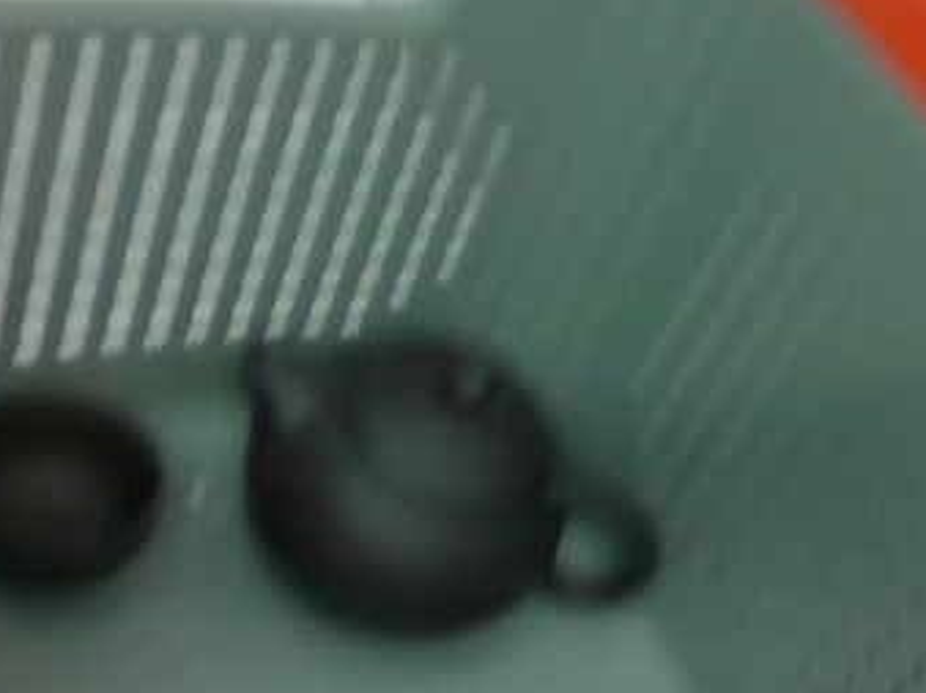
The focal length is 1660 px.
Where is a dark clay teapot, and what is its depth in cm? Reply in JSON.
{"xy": [412, 488], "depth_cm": 40.2}
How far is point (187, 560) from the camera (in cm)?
40.7
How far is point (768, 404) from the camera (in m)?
0.408
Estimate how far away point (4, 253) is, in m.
0.363
